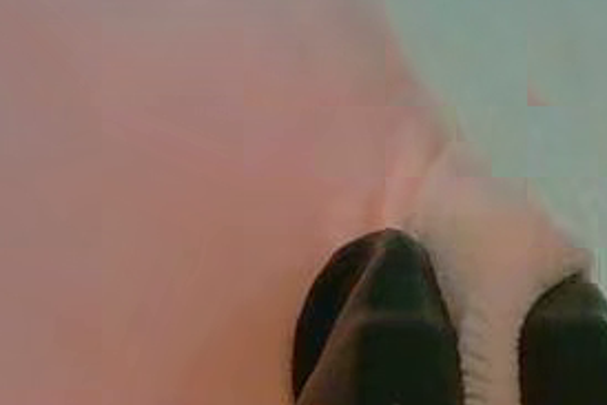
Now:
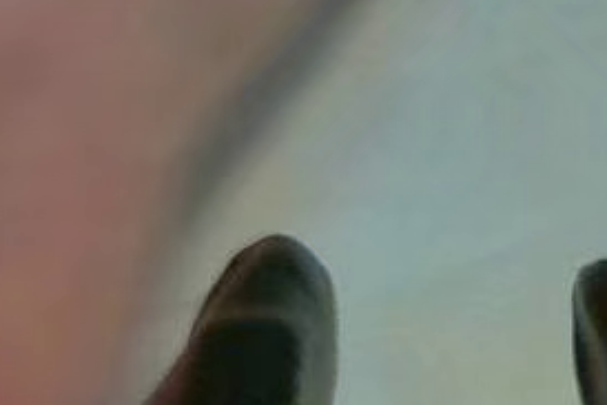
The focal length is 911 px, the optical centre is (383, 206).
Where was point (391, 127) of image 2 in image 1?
hidden
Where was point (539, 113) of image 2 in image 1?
out of view
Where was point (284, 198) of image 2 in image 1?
out of view
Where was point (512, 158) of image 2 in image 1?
out of view
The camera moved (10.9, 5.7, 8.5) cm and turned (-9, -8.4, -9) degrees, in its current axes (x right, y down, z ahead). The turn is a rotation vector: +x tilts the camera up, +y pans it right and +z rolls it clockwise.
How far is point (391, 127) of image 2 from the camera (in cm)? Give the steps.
In image 1: hidden, so can't triangulate
Estimated depth ≈ 32.1 cm
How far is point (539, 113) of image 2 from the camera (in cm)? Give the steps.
In image 1: out of view, so can't triangulate
Estimated depth ≈ 34.4 cm
